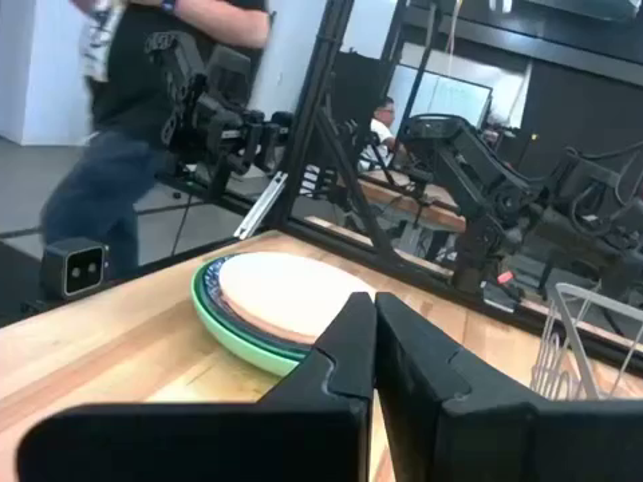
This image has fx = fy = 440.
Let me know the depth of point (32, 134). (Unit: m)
Roughly 3.532 m.

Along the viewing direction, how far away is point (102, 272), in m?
Point (102, 272) sits about 0.449 m away.

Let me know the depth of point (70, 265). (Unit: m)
0.408 m from the camera.

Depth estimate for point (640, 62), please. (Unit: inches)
Estimated at 128.1 in.

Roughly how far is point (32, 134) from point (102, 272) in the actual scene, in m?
Looks like 3.805 m.

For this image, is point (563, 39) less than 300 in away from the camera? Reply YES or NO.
YES

